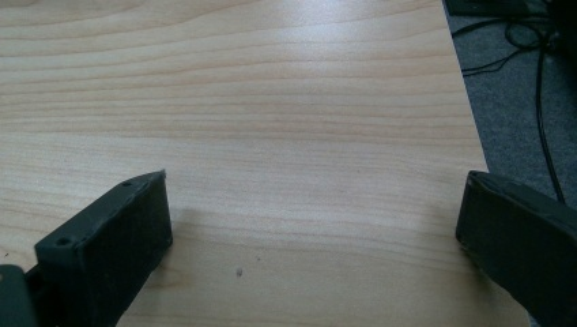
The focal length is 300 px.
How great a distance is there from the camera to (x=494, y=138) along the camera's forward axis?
937 mm

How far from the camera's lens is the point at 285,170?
4.29 inches

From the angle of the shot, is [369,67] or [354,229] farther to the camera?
[369,67]

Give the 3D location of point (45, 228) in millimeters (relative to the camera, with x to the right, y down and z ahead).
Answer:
(-82, 22, 100)

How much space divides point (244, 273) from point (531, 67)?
137.0 centimetres

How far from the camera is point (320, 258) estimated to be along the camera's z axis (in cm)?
9.5

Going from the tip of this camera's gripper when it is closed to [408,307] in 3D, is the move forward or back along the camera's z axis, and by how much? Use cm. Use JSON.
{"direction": "back", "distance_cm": 2.4}

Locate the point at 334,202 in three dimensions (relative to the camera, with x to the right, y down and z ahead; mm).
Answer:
(16, 14, 104)

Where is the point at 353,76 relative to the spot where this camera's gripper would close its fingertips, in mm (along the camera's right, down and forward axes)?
(20, -44, 17)

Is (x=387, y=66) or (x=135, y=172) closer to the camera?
(x=135, y=172)

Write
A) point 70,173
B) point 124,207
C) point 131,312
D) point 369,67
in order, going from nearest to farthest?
point 124,207 → point 131,312 → point 70,173 → point 369,67

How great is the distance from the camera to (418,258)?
95 mm

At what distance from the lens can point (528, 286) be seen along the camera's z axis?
0.213ft

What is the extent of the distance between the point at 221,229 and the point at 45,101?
0.097 m

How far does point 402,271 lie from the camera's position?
0.305ft

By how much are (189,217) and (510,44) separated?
4.655 ft

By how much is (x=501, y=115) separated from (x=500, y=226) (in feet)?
3.708

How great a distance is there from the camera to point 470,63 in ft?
3.532

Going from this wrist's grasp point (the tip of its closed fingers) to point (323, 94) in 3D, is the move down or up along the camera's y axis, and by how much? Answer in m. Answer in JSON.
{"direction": "up", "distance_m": 0.035}

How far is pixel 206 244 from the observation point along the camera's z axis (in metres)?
0.097

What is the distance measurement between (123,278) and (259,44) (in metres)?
0.112

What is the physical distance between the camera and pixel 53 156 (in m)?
0.112

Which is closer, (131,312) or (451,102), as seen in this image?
(131,312)

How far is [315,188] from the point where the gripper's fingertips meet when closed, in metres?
0.007

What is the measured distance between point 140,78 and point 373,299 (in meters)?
0.126

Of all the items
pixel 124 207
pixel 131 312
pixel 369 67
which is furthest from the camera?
pixel 369 67

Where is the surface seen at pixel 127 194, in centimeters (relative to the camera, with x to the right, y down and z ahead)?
(-3.8, 0.7, 6.9)
